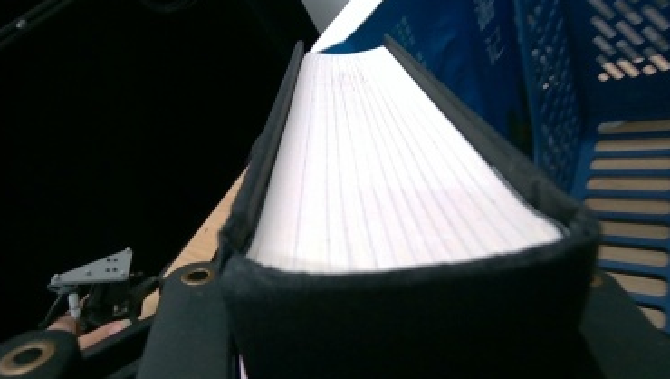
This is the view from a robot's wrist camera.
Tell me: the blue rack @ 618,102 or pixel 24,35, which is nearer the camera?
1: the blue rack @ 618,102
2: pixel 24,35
1
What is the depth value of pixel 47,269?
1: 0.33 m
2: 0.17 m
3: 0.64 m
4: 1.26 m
4
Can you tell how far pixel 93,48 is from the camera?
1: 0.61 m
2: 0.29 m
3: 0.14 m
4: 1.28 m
4
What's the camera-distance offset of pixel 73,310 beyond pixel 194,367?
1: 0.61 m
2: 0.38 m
2
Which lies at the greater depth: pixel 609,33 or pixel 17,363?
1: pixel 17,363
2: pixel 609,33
2
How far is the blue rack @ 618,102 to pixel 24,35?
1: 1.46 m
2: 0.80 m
1
